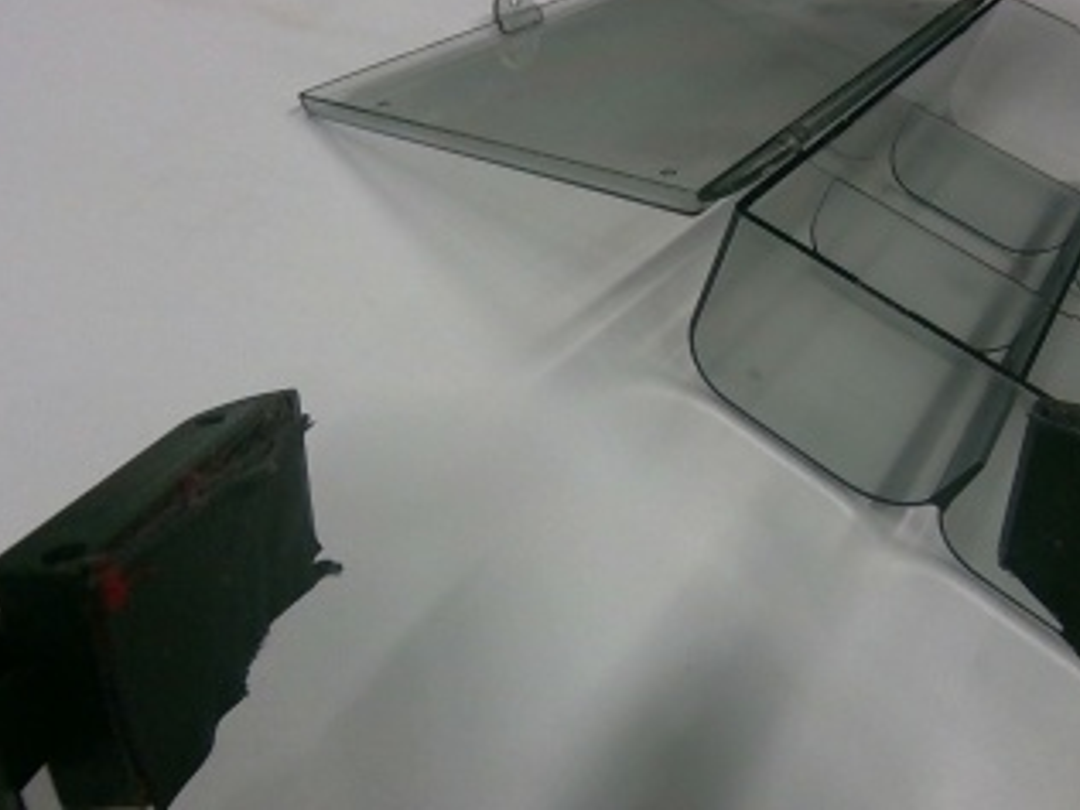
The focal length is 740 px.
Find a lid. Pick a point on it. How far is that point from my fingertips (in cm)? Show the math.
Where the fingertips would meet: at (651, 449), depth: about 11.4 cm
Lid: at (644, 93), depth: about 24.2 cm
Ahead = object depth - fingertip depth = 24.2 - 11.4 = 12.8 cm
Right of the fingertips: about 0.9 cm
Down from the fingertips: about -10.8 cm
Straight-line distance = sqrt(ahead^2 + right^2 + down^2) = sqrt(12.8^2 + 0.9^2 + (-10.8)^2) = 16.8 cm
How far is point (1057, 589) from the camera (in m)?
0.081
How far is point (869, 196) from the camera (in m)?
0.225
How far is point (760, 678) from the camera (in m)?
0.127
